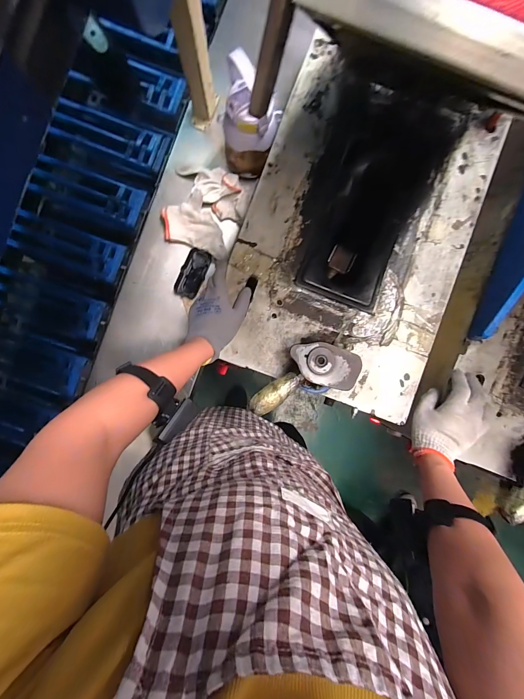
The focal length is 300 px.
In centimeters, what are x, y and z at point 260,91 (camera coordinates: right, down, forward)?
(-0.1, -14.4, 16.6)

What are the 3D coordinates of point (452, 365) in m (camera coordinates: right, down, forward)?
(0.356, 0.030, 0.554)

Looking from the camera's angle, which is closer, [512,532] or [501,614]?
[501,614]

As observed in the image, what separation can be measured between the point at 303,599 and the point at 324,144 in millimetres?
639

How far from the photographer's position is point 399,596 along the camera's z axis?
24.7 cm

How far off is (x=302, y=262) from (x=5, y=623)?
0.523 metres

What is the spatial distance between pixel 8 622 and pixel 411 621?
267 millimetres

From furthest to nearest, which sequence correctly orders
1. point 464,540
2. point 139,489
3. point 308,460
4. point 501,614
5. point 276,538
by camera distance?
point 308,460, point 139,489, point 464,540, point 501,614, point 276,538

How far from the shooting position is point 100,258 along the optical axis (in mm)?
694

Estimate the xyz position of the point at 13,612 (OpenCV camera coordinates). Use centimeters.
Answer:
(-12.1, 12.8, 14.5)

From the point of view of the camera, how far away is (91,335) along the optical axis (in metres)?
0.696

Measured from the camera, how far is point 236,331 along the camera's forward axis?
20.39 inches

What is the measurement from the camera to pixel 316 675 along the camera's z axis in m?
0.147

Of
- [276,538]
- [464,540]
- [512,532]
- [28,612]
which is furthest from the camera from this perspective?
[512,532]

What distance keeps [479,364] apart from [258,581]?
0.544 metres

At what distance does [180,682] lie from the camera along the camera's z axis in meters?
0.141

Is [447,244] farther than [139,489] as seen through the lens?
Yes

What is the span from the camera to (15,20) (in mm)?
272

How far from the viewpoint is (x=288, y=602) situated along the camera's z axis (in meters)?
0.178

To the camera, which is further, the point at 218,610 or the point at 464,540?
the point at 464,540

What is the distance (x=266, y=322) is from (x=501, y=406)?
1.521 ft

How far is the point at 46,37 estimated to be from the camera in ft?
1.012

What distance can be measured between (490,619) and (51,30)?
727 millimetres
